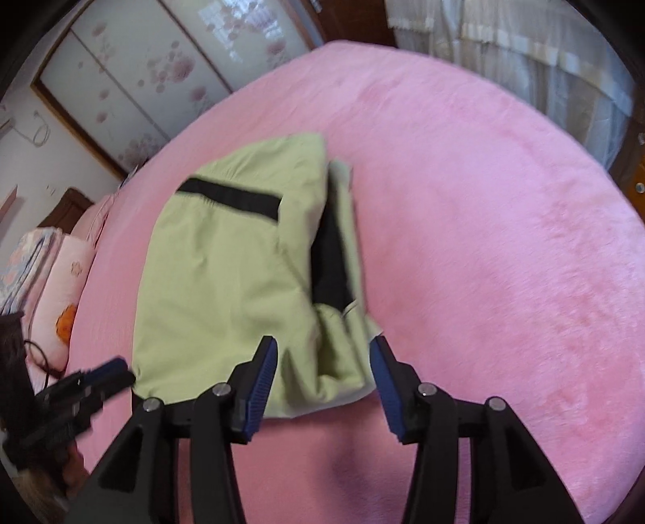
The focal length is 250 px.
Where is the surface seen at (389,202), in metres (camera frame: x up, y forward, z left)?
(0.070, 0.222, -0.063)

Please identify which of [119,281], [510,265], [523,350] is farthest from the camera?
[119,281]

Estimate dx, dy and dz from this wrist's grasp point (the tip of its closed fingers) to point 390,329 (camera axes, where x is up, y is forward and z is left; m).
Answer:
(-0.003, 0.042, -0.047)

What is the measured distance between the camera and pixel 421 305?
0.169 m

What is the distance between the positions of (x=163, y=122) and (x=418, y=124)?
88.70 inches

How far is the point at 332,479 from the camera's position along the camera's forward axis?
131mm

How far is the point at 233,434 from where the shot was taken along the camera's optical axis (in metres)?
0.061

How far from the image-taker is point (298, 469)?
143mm

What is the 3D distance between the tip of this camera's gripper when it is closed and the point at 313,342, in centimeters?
2.0

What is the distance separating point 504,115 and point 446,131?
0.110 m

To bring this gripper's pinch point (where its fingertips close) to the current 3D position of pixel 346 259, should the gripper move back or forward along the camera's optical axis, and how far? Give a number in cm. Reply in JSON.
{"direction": "forward", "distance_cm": 6.9}

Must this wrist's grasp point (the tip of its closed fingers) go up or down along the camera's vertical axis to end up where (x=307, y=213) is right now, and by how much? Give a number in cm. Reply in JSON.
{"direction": "up", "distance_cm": 8.7}

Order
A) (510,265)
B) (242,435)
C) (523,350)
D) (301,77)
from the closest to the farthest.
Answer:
(242,435)
(523,350)
(510,265)
(301,77)

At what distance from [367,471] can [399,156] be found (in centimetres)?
30.0

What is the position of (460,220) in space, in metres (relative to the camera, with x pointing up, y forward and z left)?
(0.048, 0.184, -0.117)

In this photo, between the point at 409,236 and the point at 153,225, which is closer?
the point at 409,236

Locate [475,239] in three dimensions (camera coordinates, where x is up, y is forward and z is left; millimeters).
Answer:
(30, 172, -124)

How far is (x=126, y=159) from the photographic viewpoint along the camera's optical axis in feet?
5.346

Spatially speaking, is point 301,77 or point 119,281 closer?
point 119,281

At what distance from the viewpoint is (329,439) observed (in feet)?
0.484

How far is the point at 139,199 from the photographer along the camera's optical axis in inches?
30.17

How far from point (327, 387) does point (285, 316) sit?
52 millimetres

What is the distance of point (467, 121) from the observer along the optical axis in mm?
234

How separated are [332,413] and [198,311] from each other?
15.4cm

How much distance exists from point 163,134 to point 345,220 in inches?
91.92

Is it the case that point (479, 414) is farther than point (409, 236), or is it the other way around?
point (409, 236)

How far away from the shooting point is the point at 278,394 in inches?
5.28
